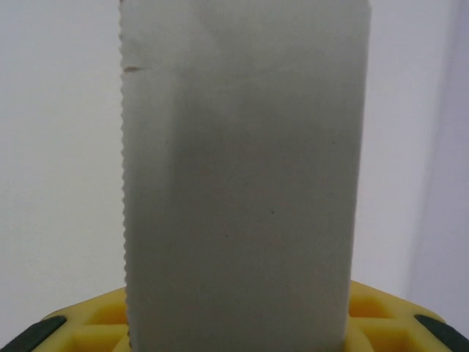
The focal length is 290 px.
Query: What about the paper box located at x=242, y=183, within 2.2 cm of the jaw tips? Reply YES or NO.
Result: NO
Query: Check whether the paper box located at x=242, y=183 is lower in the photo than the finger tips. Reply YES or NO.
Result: NO
